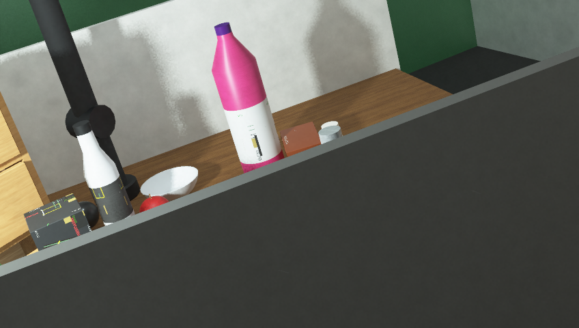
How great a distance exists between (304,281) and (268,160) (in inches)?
30.07

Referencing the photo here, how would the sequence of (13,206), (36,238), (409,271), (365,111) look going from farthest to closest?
(365,111)
(13,206)
(36,238)
(409,271)

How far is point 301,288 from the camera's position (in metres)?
0.64

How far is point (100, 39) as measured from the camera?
1.56 meters

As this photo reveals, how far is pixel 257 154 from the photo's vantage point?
1.38 meters

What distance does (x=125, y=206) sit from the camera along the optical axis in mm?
1315

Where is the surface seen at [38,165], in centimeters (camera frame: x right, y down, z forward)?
(-57.2, 0.4, 161.1)

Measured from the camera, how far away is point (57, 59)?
136.6cm

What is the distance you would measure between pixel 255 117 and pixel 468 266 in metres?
0.73

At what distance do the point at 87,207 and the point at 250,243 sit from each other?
860 millimetres

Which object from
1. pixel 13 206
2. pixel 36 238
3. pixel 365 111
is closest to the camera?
pixel 36 238

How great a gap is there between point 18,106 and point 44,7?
0.32 m

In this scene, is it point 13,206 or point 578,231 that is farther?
point 13,206

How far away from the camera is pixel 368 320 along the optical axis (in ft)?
2.21

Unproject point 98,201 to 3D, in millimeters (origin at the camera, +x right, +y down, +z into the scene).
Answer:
(-351, 70, 1298)

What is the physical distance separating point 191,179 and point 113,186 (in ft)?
0.69

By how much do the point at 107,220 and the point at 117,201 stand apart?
0.04 m

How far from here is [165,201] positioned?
4.346 feet

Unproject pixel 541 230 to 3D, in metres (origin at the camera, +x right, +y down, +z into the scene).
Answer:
(0.251, 0.066, 0.704)

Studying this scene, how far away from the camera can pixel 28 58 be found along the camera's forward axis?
153.0 cm

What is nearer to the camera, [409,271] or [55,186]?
[409,271]

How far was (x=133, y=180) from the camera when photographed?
58.79 inches
